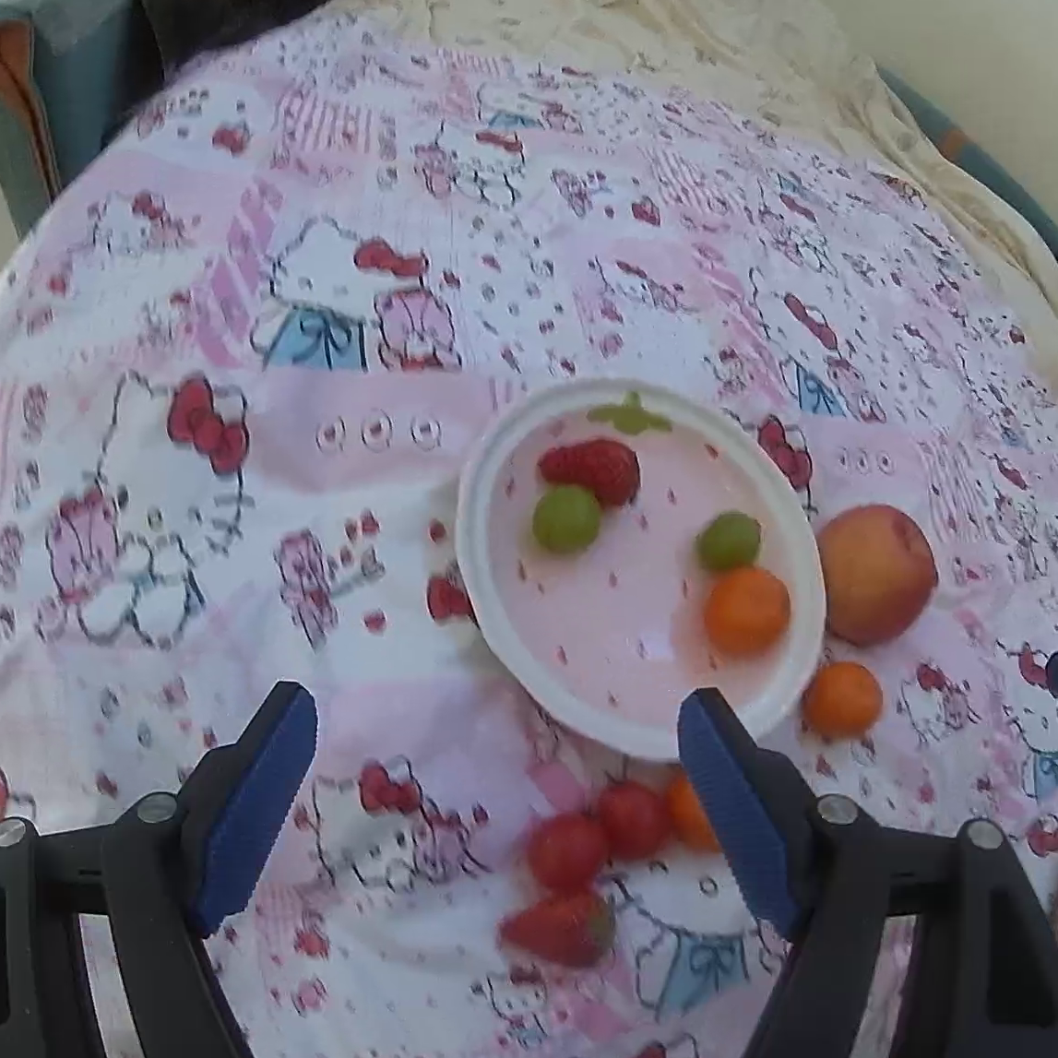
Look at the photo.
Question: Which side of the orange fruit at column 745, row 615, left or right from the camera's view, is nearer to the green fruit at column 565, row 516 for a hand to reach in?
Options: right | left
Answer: left

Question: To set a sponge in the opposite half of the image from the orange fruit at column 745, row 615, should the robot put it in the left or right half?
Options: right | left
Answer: left

